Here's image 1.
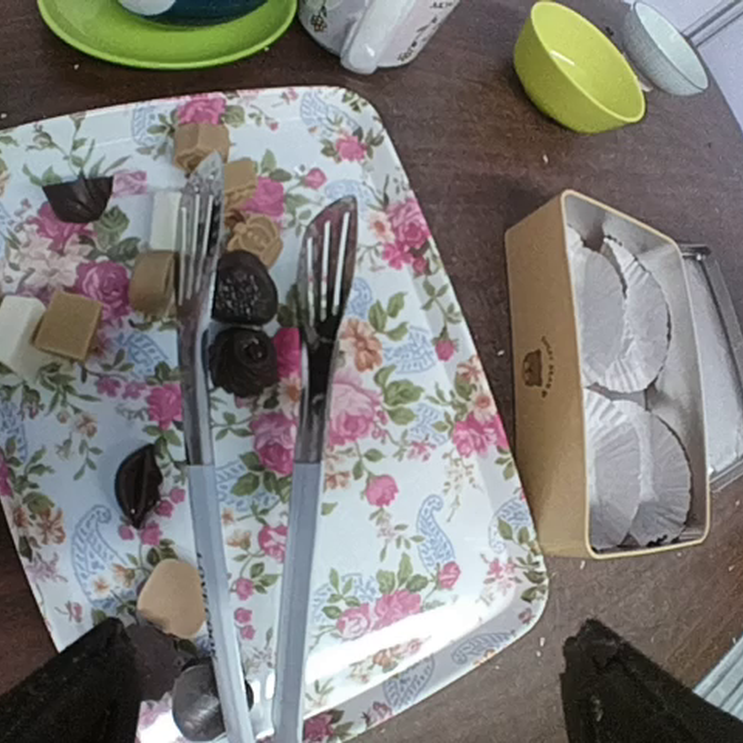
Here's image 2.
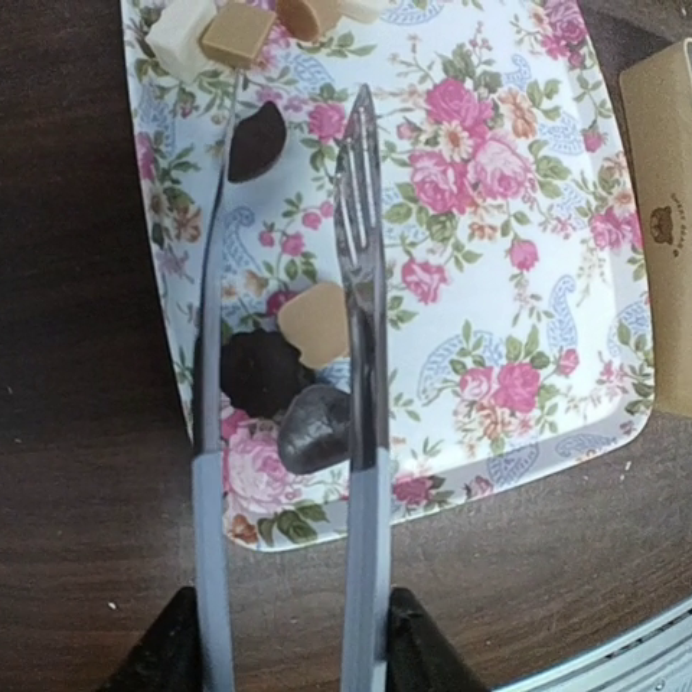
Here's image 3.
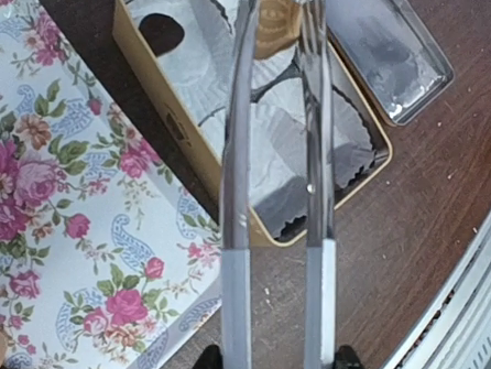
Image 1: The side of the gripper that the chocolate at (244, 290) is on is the left.
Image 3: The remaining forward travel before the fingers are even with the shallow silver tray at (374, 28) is 12.0 inches.
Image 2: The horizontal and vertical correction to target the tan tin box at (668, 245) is 7.2 inches to the right and 2.4 inches up.
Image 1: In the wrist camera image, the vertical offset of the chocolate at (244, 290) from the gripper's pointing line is 1.5 inches up.
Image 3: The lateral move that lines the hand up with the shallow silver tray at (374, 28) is 3.7 inches to the right.
